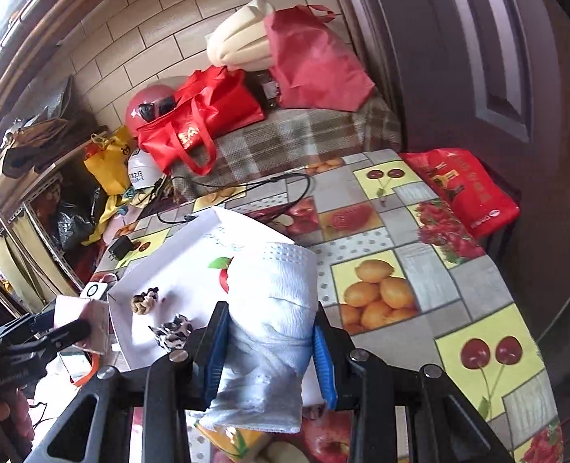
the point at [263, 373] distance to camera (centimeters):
8.8
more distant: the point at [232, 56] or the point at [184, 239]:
point at [232, 56]
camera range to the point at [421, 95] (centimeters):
56.2
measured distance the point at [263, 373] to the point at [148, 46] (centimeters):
120.1
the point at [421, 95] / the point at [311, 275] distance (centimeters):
71.7
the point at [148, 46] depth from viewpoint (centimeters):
72.5
